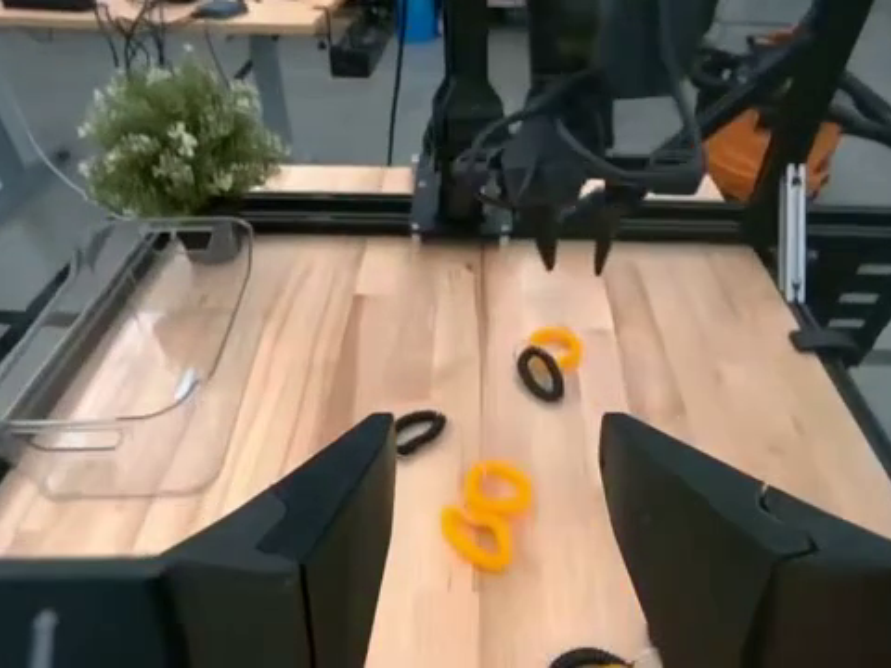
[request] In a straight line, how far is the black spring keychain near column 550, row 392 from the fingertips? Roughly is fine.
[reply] 0.45 metres
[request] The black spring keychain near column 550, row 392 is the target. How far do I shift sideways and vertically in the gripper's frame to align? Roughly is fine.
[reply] 0.08 metres right, 0.18 metres down
